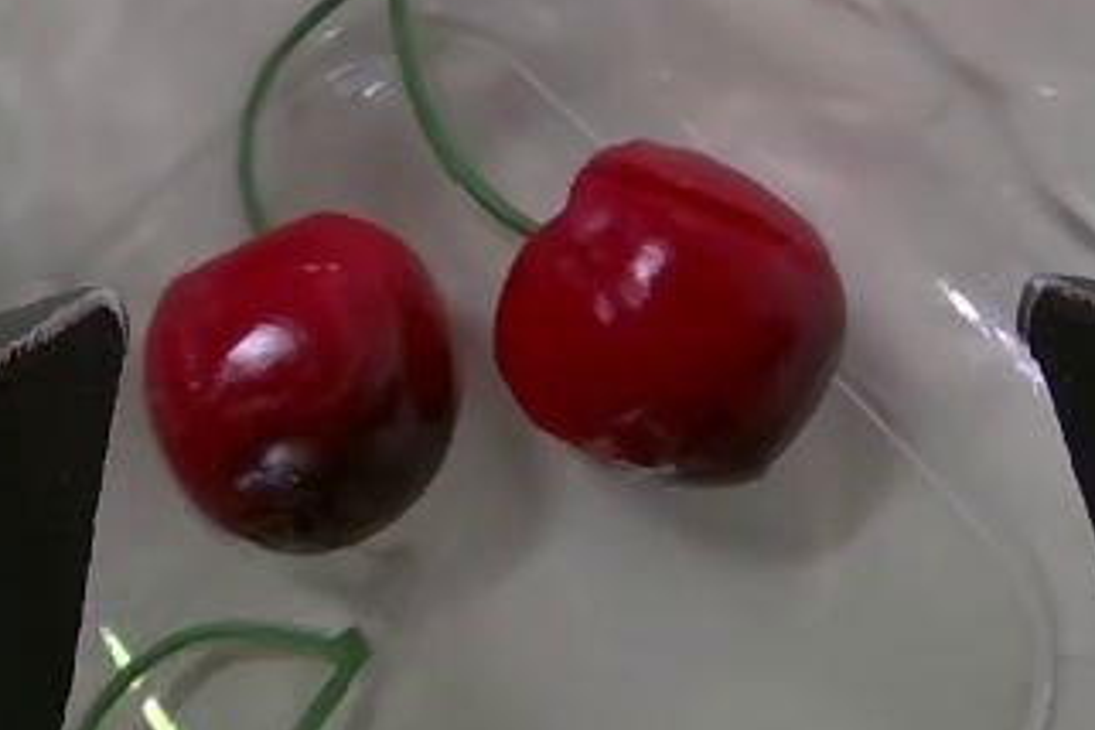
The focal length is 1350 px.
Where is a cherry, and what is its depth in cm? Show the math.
Position in the image: (673, 312)
Edge pixels: (527, 244), (819, 391)
Size in pixels = sqrt((819 - 527)^2 + (391 - 244)^2) = 327 px
True size: about 2.9 cm
Distance = focal length * true size / size in pixels = 1350 * 2.9 / 327 = 12.0 cm
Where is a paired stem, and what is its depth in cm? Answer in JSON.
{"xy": [346, 646], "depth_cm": 13.3}
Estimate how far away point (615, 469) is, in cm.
13.3
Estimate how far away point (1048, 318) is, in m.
0.099
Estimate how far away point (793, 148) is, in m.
0.136
